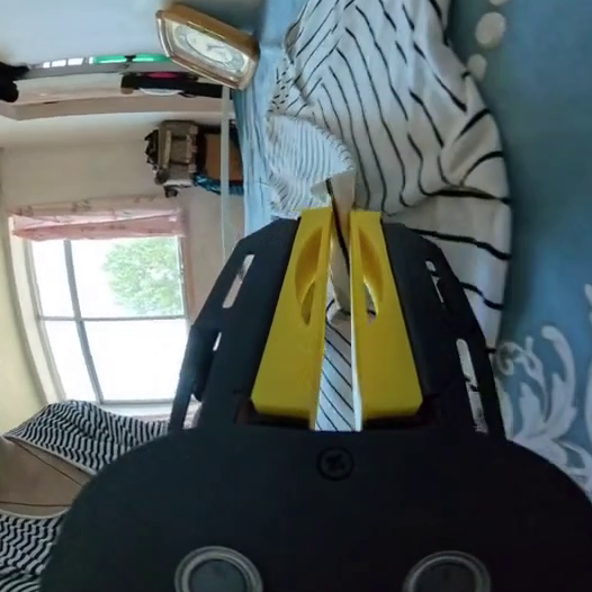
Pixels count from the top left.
From where this photo was taken, how far away is the point at (406, 155)? Roughly 25 cm from the viewpoint.
Find which of the point at (184, 251) and the point at (580, 347) lies farther from the camera. The point at (184, 251), it's more distant.
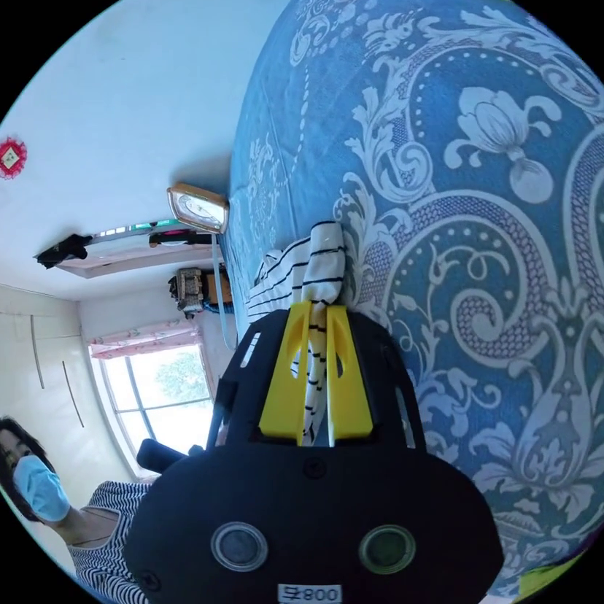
From where this photo was taken, how far away is the point at (414, 186)? Roughly 12 cm from the viewpoint.
Find which of the point at (195, 408) and the point at (161, 183) lies farther from the camera. The point at (195, 408), it's more distant.
